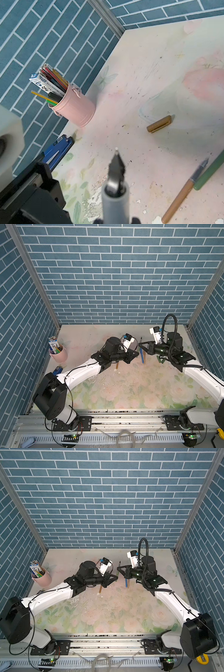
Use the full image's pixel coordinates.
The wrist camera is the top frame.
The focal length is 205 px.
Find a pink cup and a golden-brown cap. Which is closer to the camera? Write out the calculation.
Pink cup: at (75, 110), depth ≈ 61.4 cm
Golden-brown cap: at (158, 123), depth ≈ 44.6 cm
Depths: 44.6 < 61.4
Closer to the camera: golden-brown cap
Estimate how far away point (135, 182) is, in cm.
42.4
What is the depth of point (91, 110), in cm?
64.9
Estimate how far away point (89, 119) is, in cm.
64.7
